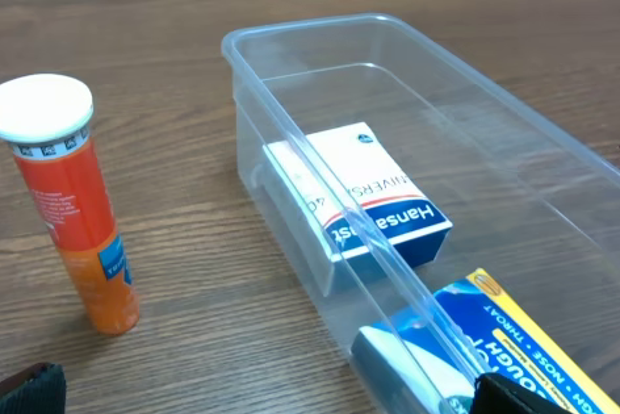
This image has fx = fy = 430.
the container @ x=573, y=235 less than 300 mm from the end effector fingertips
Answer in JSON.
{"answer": true}

